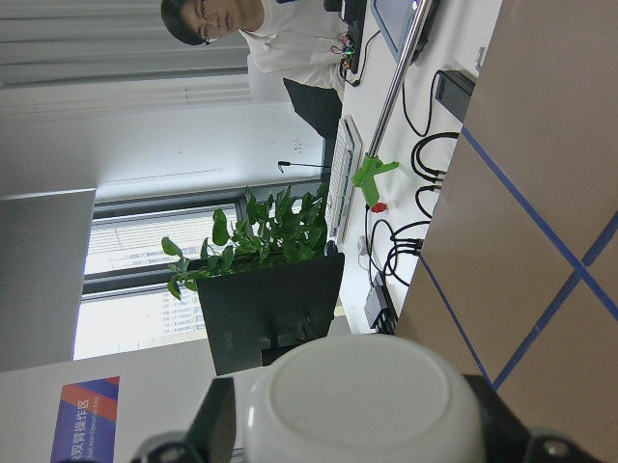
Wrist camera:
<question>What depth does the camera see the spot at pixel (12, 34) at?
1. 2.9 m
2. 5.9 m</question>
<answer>1. 2.9 m</answer>
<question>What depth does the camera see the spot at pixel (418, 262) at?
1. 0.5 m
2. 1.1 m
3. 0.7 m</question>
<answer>3. 0.7 m</answer>
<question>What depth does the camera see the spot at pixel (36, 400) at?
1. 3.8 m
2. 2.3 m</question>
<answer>2. 2.3 m</answer>
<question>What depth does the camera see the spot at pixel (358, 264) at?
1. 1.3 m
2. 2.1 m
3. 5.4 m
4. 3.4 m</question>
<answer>1. 1.3 m</answer>
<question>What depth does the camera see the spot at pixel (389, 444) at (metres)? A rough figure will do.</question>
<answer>0.1 m</answer>
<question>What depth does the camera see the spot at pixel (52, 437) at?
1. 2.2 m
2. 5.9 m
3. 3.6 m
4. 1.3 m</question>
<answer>1. 2.2 m</answer>
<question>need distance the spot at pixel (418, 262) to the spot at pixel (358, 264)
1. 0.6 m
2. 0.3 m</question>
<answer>1. 0.6 m</answer>
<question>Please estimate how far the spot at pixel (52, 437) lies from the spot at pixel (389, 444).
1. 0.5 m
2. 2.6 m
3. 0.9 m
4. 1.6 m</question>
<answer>2. 2.6 m</answer>
